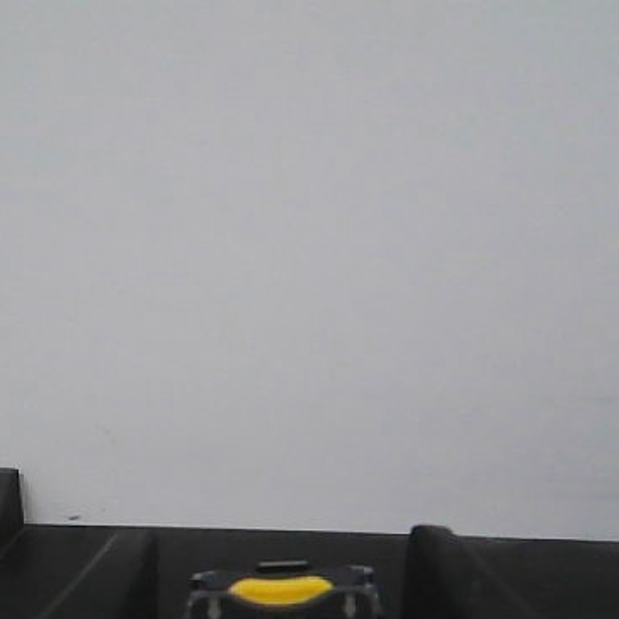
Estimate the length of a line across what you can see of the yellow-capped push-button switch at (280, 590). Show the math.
Real span: about 1.2 cm
Edge pixels: (228, 590), (329, 590)
Apparent span = 329 - 228 = 101 px
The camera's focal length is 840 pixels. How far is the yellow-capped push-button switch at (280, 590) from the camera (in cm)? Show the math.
Distance = focal length * real span / apparent span = 840 * 1.2 / 101 = 10.0 cm
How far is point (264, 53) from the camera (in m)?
0.792
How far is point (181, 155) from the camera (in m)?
0.828
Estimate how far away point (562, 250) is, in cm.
84.6
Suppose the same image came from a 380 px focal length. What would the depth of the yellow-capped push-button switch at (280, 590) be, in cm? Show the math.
Distance = focal length * real span / apparent span = 380 * 1.2 / 101 = 4.5 cm
